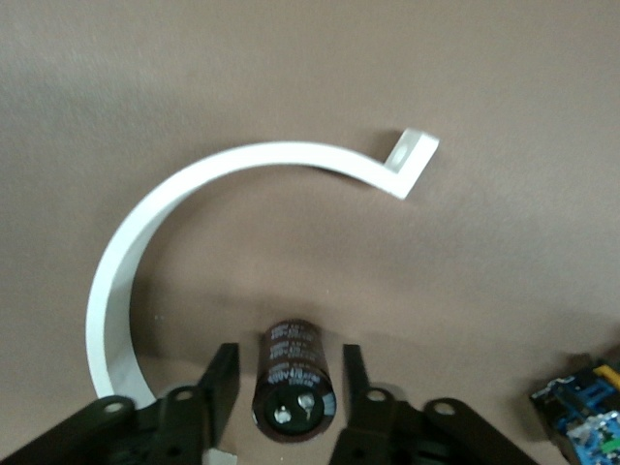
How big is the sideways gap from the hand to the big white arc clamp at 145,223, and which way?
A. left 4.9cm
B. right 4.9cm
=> A
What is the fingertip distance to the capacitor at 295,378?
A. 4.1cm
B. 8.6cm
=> A
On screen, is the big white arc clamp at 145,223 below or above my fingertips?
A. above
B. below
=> A
